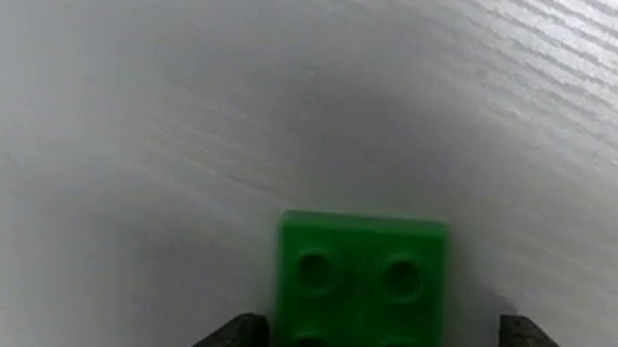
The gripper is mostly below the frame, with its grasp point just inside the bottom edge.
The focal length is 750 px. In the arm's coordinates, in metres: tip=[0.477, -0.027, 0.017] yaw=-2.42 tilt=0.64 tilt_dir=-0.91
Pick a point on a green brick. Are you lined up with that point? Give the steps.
Green brick: pixel (359, 279)
Going straight down, the gripper lands at: (379, 331)
Offset right in the picture ≈ -0.004 m
Offset up in the picture ≈ 0.013 m
Picture right, in the arm's axes = (cos(yaw), sin(yaw)) = (cos(-2.42), sin(-2.42)) = (-0.751, -0.661)
Picture up, in the arm's axes = (-sin(yaw), cos(yaw)) = (0.661, -0.751)
Move = offset right * picture right + offset up * picture up = -0.004 * (-0.751, -0.661) + 0.013 * (0.661, -0.751) = (0.012, -0.007) m
Goal = tip + move = (0.477, -0.027) + (0.012, -0.007) = (0.489, -0.034) m
Length of the move = sqrt(0.012^2 + (-0.007)^2) = 0.014 m
Lined up (within 0.02 m)? 0.014 < 0.02, so yes
